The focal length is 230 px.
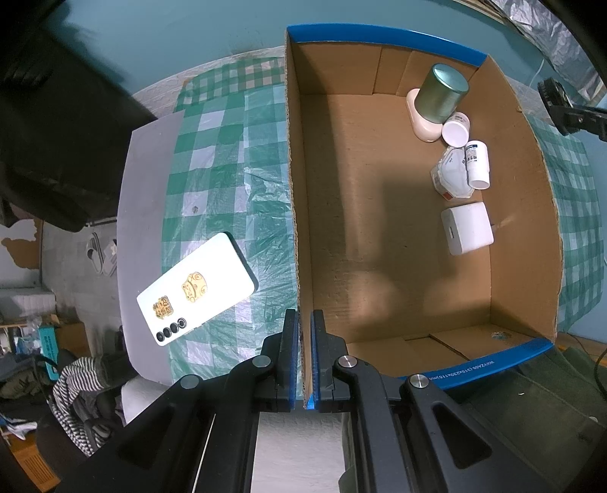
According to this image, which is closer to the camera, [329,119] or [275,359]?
[275,359]

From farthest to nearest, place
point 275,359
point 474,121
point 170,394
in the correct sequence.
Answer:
point 474,121 > point 275,359 > point 170,394

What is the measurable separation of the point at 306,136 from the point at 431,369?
0.26 m

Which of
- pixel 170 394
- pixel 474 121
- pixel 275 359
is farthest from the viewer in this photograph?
pixel 474 121

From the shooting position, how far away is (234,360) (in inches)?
9.19

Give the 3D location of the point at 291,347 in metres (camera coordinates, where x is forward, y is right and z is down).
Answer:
(0.089, -0.004, 0.037)

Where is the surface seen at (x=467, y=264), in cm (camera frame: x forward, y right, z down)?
(21.4, 18.6, 1.1)

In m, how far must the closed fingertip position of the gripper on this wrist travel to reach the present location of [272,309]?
0.11

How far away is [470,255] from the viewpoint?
0.702 ft

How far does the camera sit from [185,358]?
0.24 metres

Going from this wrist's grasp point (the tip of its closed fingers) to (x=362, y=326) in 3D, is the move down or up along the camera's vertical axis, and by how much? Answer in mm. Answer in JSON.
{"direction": "down", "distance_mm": 38}

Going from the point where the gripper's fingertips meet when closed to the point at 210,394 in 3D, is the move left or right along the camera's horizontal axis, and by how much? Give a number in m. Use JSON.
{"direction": "left", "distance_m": 0.032}

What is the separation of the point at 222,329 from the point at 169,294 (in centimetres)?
7.9

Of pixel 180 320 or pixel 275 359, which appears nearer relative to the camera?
pixel 275 359

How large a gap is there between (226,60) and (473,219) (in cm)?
90.3

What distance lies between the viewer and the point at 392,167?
0.23 metres

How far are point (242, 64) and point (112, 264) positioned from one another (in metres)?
1.20

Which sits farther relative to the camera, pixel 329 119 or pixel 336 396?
pixel 329 119

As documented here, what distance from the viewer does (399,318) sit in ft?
0.72

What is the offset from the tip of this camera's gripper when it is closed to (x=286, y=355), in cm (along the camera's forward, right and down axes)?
(-4.7, -0.6, 0.4)

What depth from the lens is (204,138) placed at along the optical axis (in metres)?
0.25

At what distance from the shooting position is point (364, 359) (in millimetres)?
183

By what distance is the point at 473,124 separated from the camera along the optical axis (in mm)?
196

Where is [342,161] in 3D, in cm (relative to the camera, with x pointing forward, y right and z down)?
(23.3, 4.3, -10.0)

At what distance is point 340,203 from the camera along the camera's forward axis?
23.1cm

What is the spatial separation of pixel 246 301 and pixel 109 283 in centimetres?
139.1

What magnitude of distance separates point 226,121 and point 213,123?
0.02 metres
